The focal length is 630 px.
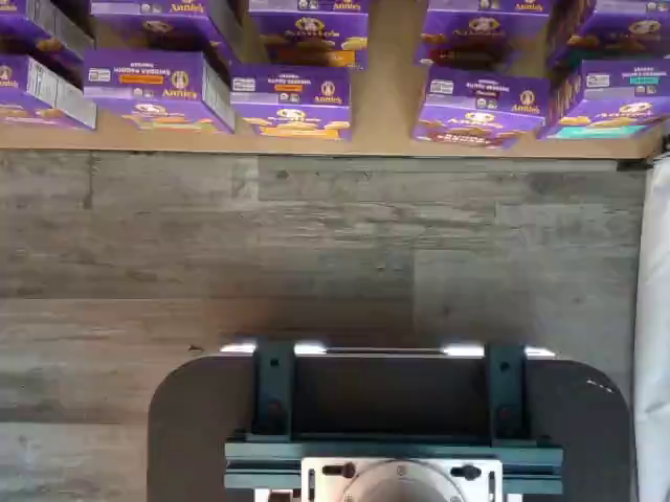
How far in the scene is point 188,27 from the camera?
75.9 centimetres

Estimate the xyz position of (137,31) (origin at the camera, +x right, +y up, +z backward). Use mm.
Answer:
(-252, 282, -776)

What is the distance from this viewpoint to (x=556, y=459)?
23.53 inches

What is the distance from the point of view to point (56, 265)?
3.277 feet

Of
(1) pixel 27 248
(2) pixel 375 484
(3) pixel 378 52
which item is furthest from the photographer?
(1) pixel 27 248

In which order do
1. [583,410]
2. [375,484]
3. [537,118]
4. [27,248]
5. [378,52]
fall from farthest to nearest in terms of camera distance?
[27,248]
[378,52]
[537,118]
[583,410]
[375,484]

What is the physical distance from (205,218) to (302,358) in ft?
1.342

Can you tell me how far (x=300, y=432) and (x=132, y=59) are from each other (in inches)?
18.01

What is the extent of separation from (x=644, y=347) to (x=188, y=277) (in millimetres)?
704

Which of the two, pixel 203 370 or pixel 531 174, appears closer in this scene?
pixel 203 370

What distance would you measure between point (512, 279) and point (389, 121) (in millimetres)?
310

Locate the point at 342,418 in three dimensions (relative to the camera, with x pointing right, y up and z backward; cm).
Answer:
(-0.1, -16.3, -65.9)

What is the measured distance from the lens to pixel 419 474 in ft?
1.909

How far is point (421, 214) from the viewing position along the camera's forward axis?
988 millimetres

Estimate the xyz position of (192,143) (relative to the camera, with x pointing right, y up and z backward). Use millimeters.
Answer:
(-223, 174, -928)

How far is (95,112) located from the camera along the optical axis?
36.14 inches

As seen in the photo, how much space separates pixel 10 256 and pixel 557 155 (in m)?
0.855

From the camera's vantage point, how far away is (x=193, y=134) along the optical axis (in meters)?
0.920

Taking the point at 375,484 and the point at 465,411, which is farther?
the point at 465,411

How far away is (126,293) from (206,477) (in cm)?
43.0

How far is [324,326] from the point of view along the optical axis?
99.1 centimetres

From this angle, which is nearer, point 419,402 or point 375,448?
point 375,448

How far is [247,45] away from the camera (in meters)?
0.912
